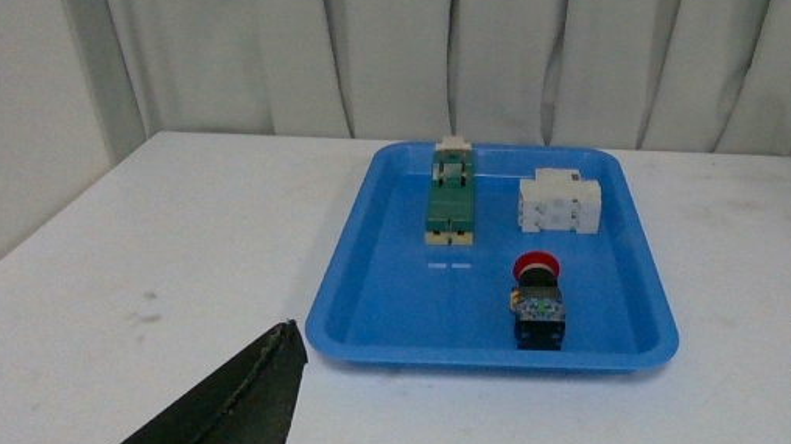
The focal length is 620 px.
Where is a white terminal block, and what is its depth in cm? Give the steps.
Pixel: (556, 200)
Edge pixels: (519, 201), (600, 201)
Size in pixels = 600 - 519 = 81 px
Real size ≈ 7.5 cm
Depth = focal length * real size / size in pixels = 620 * 7.5 / 81 = 57.4 cm
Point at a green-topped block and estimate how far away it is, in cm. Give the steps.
Pixel: (447, 190)
Edge pixels: (430, 191), (474, 191)
Size in pixels = 474 - 430 = 44 px
Real size ≈ 4.1 cm
Depth = focal length * real size / size in pixels = 620 * 4.1 / 44 = 57.8 cm
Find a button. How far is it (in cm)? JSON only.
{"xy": [537, 303], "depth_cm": 45.3}
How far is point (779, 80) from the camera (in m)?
0.684
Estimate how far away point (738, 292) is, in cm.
52.7
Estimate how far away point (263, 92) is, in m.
0.736
